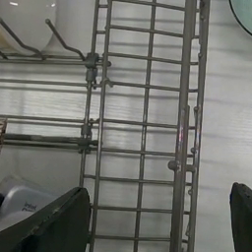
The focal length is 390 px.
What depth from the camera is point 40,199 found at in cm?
19.1

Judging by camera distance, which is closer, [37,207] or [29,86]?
[37,207]

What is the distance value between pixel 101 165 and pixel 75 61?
0.12 m

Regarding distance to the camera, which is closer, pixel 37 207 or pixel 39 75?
pixel 37 207

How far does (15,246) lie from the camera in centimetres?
8.9

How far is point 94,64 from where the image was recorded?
1.379 ft

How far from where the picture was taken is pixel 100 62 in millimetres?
431

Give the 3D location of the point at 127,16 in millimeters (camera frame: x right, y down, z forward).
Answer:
(2, -121, 438)

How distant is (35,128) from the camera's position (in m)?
0.45

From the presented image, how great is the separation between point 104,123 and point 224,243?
18.7 cm

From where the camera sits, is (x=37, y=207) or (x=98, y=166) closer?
(x=37, y=207)

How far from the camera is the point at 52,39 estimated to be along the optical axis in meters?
0.45

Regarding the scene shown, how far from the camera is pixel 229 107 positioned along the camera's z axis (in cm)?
42.5

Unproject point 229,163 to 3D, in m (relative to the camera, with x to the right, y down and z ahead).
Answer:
(0.115, 0.042, 0.420)

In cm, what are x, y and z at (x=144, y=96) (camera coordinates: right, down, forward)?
(2.1, -3.3, 42.8)

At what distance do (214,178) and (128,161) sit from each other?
9.6 centimetres

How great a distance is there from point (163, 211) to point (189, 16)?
23.4 cm

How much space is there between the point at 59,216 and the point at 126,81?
0.33 metres

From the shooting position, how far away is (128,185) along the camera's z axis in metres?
0.42

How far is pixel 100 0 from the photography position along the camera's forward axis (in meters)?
0.45

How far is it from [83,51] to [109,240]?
21.0 centimetres
